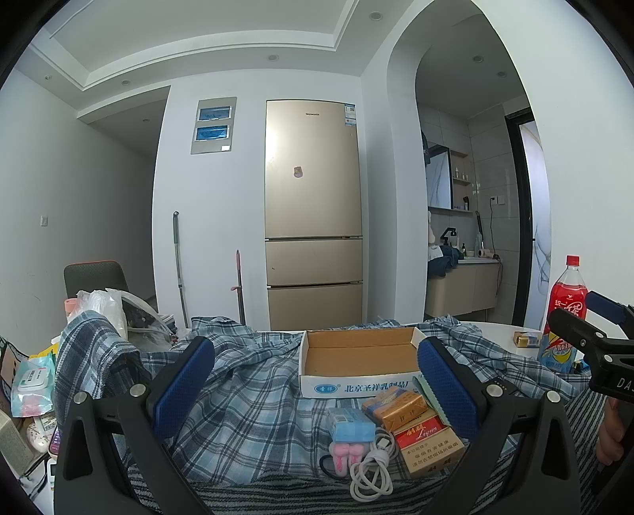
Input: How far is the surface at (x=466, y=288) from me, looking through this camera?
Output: About 1546 millimeters from the camera.
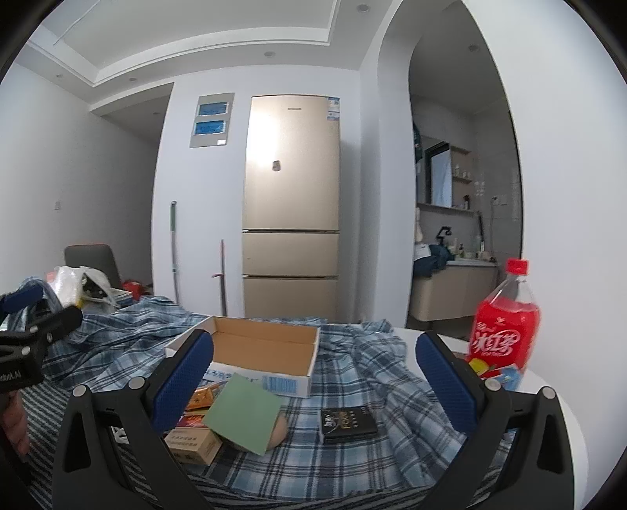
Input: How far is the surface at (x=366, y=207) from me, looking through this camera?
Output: About 1657 millimeters from the camera.
